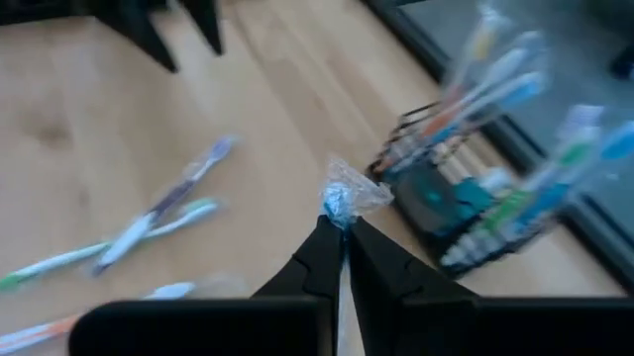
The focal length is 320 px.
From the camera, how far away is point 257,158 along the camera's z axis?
372 millimetres

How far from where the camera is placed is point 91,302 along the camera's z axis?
0.27m

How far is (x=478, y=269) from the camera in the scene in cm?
34.8

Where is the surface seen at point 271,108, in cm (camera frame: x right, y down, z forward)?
(-5.6, -8.6, 41.3)

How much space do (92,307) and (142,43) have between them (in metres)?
0.22

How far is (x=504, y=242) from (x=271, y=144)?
10.20 inches

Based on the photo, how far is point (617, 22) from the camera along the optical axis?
8.185ft

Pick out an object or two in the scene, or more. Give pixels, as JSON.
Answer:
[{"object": "plastic-wrapped toothbrush", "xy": [346, 196]}]

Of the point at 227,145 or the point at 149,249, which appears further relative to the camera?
the point at 227,145

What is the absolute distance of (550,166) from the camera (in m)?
0.24

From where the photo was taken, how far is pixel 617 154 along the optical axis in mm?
218

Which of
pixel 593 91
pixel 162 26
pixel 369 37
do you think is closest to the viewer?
pixel 162 26

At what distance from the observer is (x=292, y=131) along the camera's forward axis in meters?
0.40

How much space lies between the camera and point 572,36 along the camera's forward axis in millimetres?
2306

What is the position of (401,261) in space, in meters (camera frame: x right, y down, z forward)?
(0.019, 0.020, 0.073)

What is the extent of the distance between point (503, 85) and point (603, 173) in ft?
0.30

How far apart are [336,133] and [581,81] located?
241.1 cm

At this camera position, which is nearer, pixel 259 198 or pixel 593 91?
pixel 259 198
